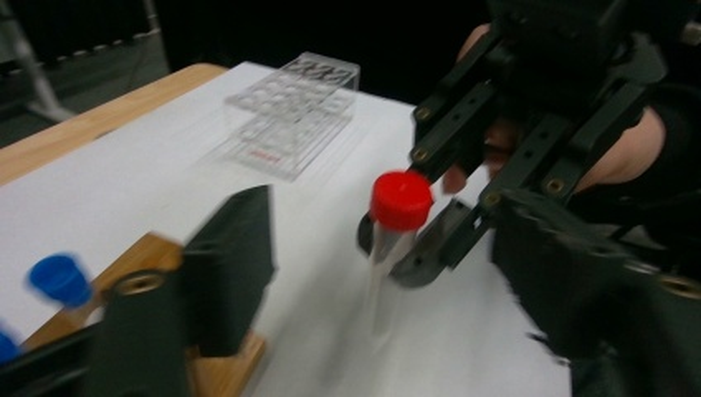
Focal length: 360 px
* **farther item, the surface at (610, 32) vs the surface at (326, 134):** The surface at (326, 134).
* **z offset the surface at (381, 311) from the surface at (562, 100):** 1 in.
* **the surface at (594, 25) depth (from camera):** 5 in.
